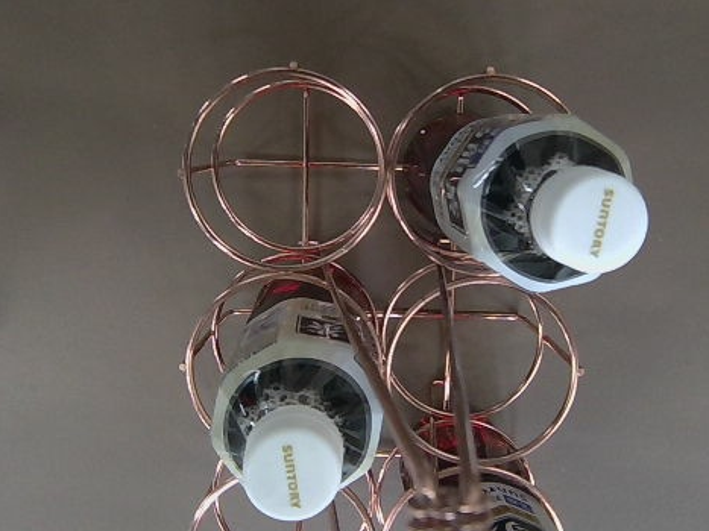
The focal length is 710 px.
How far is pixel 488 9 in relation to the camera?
399mm

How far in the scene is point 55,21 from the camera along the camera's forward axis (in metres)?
0.409

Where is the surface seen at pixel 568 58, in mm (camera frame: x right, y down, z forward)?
(124, -120, 401)

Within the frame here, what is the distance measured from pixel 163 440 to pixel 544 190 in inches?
12.41

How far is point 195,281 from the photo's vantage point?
0.428 m

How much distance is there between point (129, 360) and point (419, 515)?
0.894 feet

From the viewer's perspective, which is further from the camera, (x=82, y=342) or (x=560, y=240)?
(x=82, y=342)

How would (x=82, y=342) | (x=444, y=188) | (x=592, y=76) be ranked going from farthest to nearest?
1. (x=82, y=342)
2. (x=592, y=76)
3. (x=444, y=188)

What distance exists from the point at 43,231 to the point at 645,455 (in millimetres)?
390

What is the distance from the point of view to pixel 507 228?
243 mm

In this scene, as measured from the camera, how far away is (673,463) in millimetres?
433

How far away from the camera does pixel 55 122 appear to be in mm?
417

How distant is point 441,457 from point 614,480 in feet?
0.406

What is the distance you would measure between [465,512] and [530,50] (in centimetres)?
28.4

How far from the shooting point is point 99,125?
1.366 feet

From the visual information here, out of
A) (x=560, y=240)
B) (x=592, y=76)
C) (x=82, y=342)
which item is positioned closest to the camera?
(x=560, y=240)

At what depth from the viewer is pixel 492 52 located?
402 millimetres

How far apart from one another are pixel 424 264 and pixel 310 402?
191mm

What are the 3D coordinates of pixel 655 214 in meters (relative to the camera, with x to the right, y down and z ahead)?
(0.179, -0.030, 0.412)

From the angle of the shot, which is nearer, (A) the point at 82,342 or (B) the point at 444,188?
(B) the point at 444,188

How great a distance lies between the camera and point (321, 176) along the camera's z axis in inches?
16.37

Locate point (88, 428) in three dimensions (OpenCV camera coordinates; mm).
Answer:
(-162, 100, 442)
